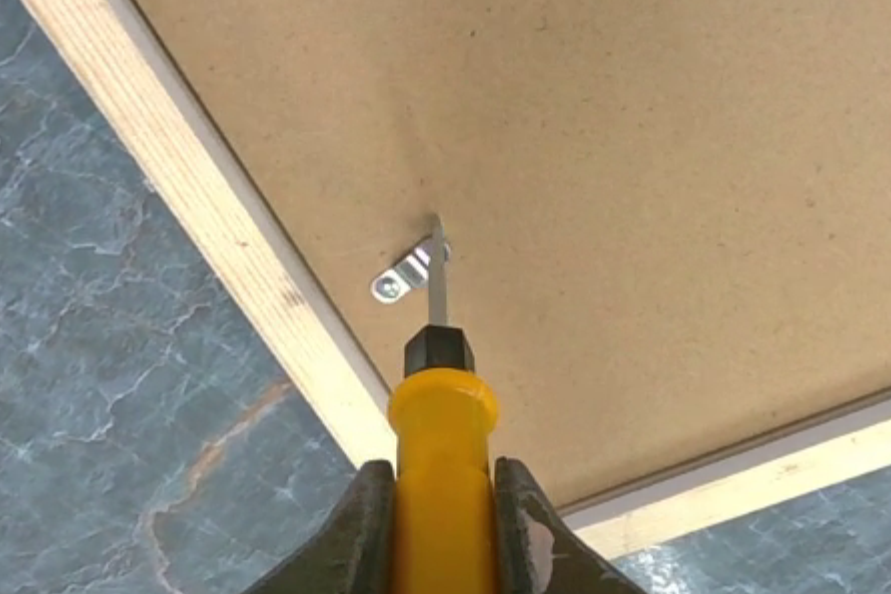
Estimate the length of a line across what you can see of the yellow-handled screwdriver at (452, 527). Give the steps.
True size ≈ 1.3 cm
Endpoints: (395, 527), (491, 527)
Apparent size = 491 - 395 = 96 px
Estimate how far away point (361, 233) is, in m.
0.20
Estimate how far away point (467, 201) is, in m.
0.20
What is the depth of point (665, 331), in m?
0.22
